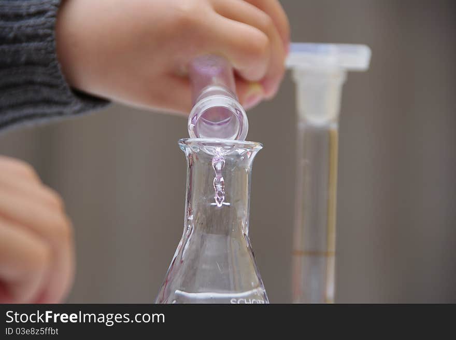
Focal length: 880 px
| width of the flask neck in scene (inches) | 0.8 |
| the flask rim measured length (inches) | 1.1 |
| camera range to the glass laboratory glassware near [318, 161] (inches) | 15.8 |
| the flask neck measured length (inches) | 1.2 |
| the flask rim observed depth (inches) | 11.6 |
